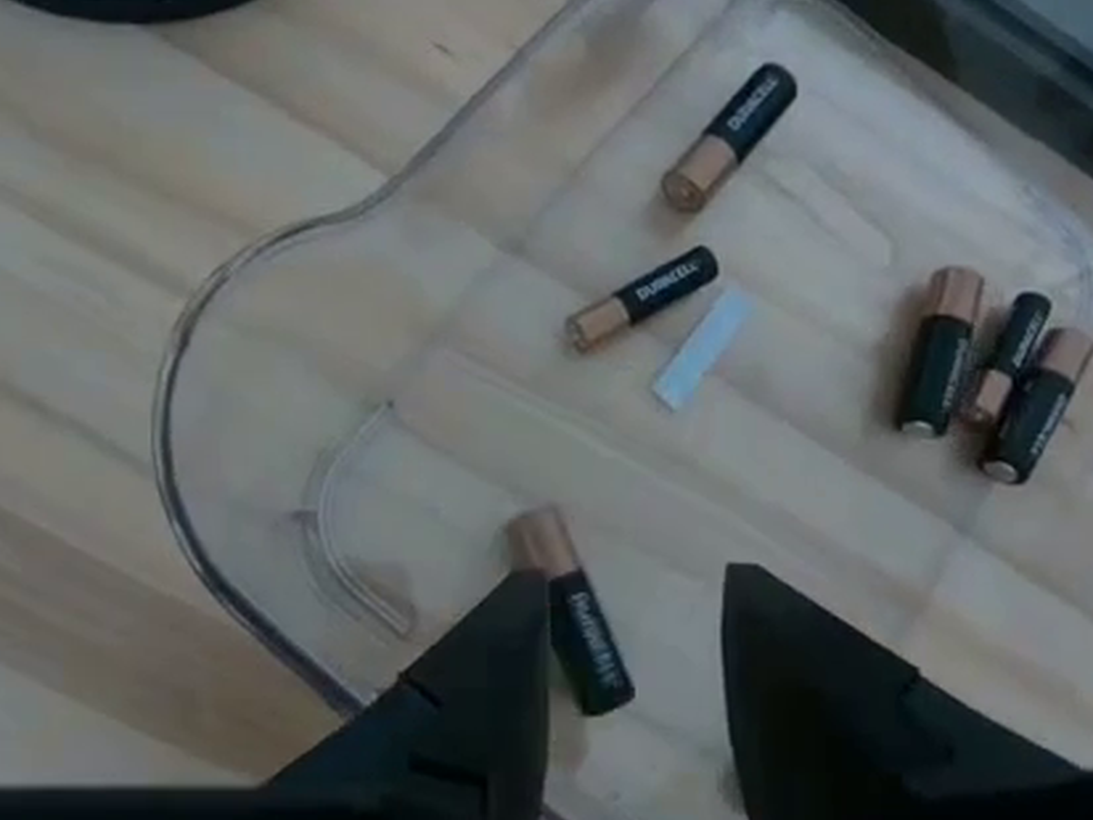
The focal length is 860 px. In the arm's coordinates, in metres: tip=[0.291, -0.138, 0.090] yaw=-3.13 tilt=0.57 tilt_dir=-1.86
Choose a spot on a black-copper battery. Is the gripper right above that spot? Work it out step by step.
Black-copper battery: at (938, 366)
Spot straight below the gripper: (497, 599)
Error right in the image ≈ 0.123 m
Error up in the image ≈ 0.065 m
Image right, in the arm's axes = (cos(yaw), sin(yaw)) = (cos(-3.13), sin(-3.13)) = (-1.000, -0.012)
Image up, in the arm's axes = (-sin(yaw), cos(yaw)) = (0.012, -1.000)
Move = error right × image right + error up × image up = 0.123 × (-1.000, -0.012) + 0.065 × (0.012, -1.000) = (-0.122, -0.066) m
New position = tip + move = (0.291, -0.138) + (-0.122, -0.066) = (0.169, -0.204) m
Length of the move = √((-0.122)² + (-0.066)²) = 0.139 m
Lined up (within 0.02 m)? 0.139 ≥ 0.02, so no
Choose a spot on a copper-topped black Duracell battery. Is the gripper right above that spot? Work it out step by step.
Copper-topped black Duracell battery: at (586, 641)
Spot straight below the gripper: (497, 599)
Error right in the image ≈ 0.021 m
Error up in the image ≈ -0.009 m
Image right, in the arm's axes = (cos(yaw), sin(yaw)) = (cos(-3.13), sin(-3.13)) = (-1.000, -0.012)
Image up, in the arm's axes = (-sin(yaw), cos(yaw)) = (0.012, -1.000)
Move = error right × image right + error up × image up = 0.021 × (-1.000, -0.012) + (-0.009) × (0.012, -1.000) = (-0.021, 0.009) m
New position = tip + move = (0.291, -0.138) + (-0.021, 0.009) = (0.270, -0.129) m
Length of the move = √((-0.021)² + 0.009²) = 0.023 m
Lined up (within 0.02 m)? 0.023 ≥ 0.02, so no
